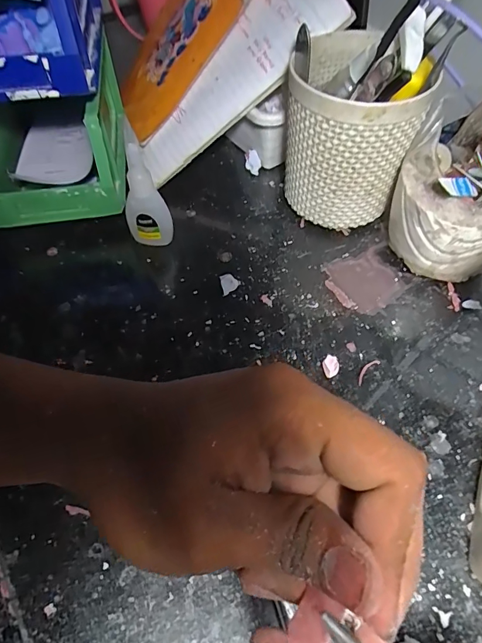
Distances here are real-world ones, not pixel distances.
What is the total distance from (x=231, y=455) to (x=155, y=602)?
13.0 cm

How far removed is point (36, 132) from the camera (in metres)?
0.366

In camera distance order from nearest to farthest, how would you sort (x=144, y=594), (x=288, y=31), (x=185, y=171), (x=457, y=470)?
1. (x=144, y=594)
2. (x=457, y=470)
3. (x=288, y=31)
4. (x=185, y=171)

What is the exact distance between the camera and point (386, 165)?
29.1 centimetres

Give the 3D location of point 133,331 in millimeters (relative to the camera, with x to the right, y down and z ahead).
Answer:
(-76, 7, 297)

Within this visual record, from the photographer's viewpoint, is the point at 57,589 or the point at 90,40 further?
the point at 90,40

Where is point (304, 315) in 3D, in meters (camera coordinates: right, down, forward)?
(0.046, -0.004, 0.300)

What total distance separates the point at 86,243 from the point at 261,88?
7.23 inches

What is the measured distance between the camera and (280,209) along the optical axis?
36.1cm

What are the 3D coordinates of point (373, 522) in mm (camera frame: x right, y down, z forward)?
(40, 60, 128)

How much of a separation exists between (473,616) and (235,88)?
1.182 feet

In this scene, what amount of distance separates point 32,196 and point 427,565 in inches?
13.74

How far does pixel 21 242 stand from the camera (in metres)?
0.334

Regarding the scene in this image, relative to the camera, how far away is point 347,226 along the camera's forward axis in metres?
0.338

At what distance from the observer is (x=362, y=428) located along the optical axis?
12.9 cm

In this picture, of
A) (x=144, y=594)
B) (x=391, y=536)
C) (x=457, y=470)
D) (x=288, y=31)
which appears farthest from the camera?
(x=288, y=31)

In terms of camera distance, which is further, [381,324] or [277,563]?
[381,324]

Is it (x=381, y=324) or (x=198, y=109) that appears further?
(x=198, y=109)

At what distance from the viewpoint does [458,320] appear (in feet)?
0.976

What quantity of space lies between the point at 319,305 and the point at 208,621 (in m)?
0.199

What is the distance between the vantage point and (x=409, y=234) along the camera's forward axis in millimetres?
292

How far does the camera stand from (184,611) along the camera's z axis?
20.7cm

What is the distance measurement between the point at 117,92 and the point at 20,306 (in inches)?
10.76
